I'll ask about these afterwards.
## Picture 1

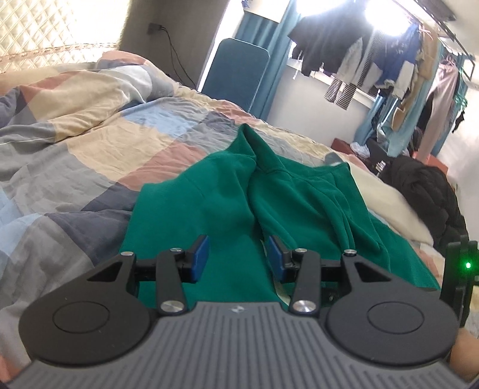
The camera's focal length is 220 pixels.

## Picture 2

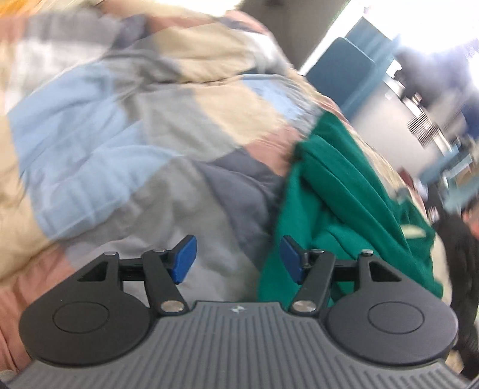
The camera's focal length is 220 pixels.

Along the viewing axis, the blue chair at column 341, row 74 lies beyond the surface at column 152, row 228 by 1101 millimeters.
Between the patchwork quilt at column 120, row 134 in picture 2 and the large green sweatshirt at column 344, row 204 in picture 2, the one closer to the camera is the patchwork quilt.
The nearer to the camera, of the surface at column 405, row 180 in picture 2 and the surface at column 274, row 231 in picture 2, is the surface at column 274, row 231 in picture 2.
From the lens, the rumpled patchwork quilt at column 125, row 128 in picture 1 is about 521 millimeters away.
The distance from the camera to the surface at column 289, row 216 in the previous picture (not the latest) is 336 millimeters.
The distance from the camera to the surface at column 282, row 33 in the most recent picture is 1323 millimeters.
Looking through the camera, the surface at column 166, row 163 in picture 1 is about 460 millimeters away.
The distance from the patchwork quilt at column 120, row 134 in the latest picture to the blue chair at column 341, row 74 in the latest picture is 1543 millimeters.
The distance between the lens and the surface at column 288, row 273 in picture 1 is 100 millimeters.
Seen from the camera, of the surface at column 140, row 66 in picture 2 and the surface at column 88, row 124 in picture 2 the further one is the surface at column 140, row 66 in picture 2.
